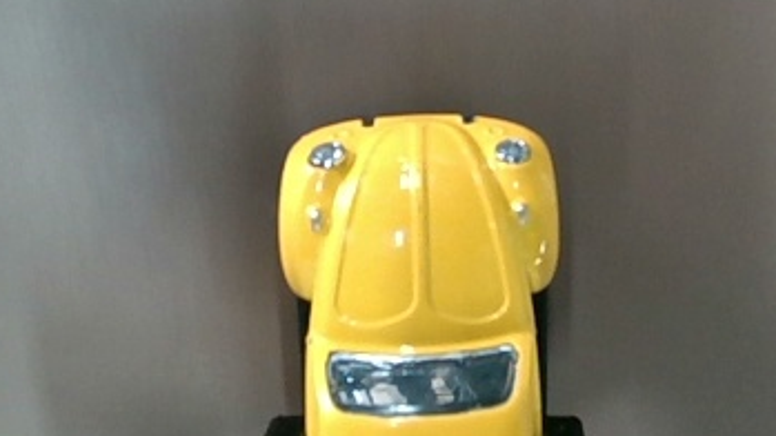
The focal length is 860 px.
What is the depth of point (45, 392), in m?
0.152
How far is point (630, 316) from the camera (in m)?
0.173
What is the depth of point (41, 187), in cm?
14.7
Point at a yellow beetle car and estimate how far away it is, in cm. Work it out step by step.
Position in the image: (419, 221)
Opposite edges: (305, 385), (541, 385)
Span in the image = 541 - 305 = 236 px
Actual span ≈ 3.7 cm
Depth = focal length × actual span / span in the image = 860 × 3.7 / 236 = 13.5 cm
